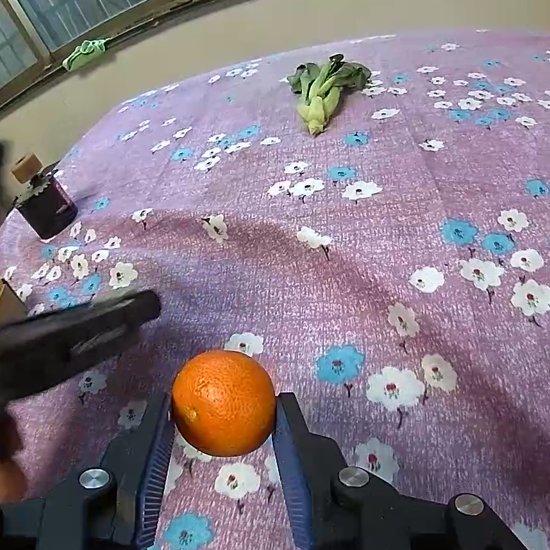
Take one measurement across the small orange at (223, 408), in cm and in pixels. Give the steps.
Physical size ≈ 3.3 cm
Edge pixels: (223, 350), (223, 456)
Size in the image = 456 - 350 = 106 px
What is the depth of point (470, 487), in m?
0.120
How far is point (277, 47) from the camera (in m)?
1.059
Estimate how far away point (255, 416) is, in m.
0.111
